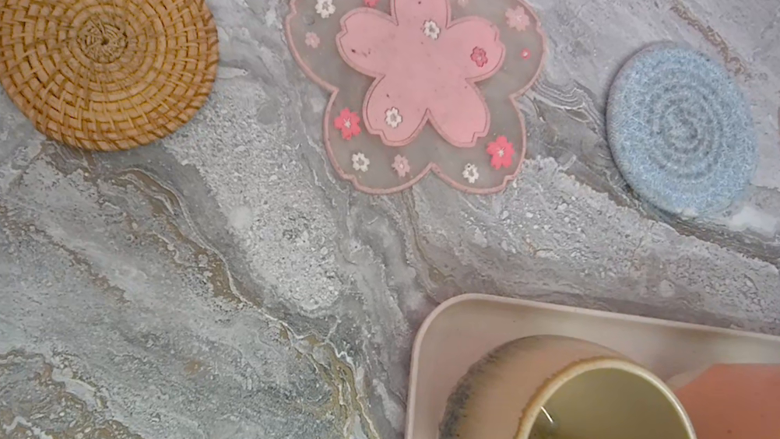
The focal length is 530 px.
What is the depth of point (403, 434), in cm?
28.3
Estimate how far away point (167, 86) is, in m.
0.27
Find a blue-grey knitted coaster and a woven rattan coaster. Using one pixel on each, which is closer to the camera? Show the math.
Blue-grey knitted coaster: pixel (681, 135), depth ≈ 32.9 cm
Woven rattan coaster: pixel (100, 18), depth ≈ 26.6 cm
Comparison: 26.6 < 32.9
Closer: woven rattan coaster
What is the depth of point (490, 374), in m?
0.23
